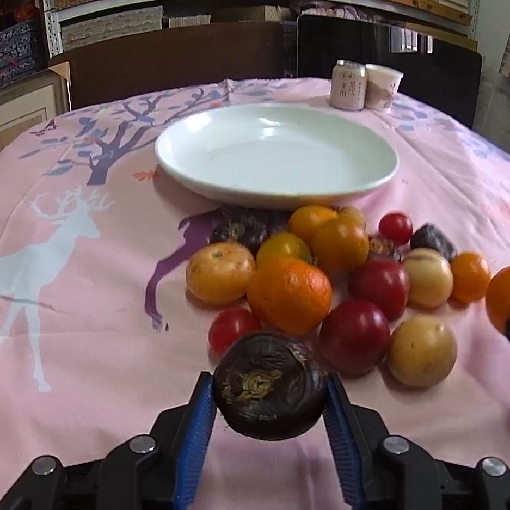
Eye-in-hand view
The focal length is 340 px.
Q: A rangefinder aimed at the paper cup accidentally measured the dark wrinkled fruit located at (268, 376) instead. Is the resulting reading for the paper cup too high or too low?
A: too low
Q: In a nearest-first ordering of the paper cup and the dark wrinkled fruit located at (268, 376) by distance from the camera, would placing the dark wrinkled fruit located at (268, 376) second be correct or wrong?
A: wrong
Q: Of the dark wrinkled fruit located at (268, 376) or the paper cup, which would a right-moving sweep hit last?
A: the paper cup
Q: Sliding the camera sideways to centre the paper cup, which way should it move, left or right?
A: right
